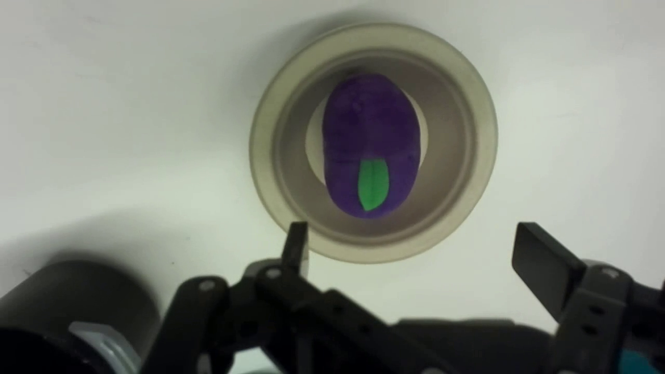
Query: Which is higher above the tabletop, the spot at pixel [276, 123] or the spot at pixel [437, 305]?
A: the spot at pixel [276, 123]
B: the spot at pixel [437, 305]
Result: A
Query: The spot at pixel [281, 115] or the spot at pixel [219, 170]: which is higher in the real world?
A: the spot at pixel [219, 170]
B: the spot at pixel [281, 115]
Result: B
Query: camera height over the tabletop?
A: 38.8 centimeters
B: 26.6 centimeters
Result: B
